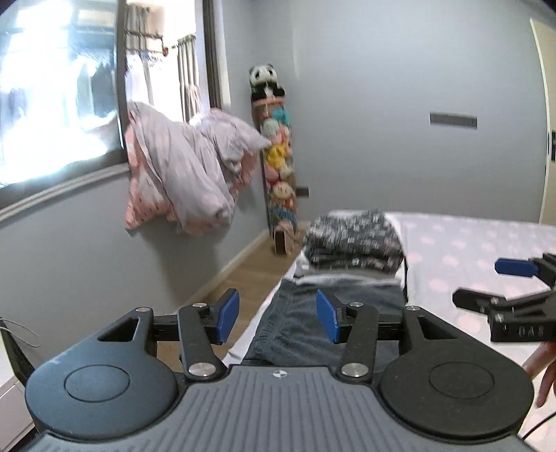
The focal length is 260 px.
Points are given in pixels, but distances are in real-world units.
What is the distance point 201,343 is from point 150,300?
1.29 metres

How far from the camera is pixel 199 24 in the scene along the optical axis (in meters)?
1.43

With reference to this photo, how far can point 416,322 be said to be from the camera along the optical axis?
0.08 meters

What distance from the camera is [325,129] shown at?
6.405 feet

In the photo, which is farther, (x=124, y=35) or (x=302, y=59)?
(x=302, y=59)

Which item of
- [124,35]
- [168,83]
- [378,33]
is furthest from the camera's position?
[168,83]

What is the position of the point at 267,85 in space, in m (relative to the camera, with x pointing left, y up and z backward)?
(0.088, 1.168, -1.811)

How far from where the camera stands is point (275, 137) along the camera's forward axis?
1928 mm

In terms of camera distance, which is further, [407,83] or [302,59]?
[302,59]

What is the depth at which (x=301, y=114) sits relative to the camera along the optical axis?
77.79 inches

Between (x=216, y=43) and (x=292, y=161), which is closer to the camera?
(x=216, y=43)

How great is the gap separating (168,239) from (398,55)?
2.06 metres

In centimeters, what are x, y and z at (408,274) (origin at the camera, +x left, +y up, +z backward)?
(-42.8, -13.7, -76.4)

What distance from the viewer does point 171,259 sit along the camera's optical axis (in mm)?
1289

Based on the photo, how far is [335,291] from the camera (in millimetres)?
405

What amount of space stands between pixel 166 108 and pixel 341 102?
1753mm

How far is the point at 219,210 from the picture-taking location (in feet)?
3.47

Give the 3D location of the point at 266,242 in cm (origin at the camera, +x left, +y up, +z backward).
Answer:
(10.4, -8.3, -220.9)

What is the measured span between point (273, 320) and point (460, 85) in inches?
84.47

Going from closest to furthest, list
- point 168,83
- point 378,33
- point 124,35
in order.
point 124,35 → point 378,33 → point 168,83

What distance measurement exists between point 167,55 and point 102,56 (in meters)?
1.78

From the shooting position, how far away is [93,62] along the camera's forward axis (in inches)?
31.44

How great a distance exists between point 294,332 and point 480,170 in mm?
2080
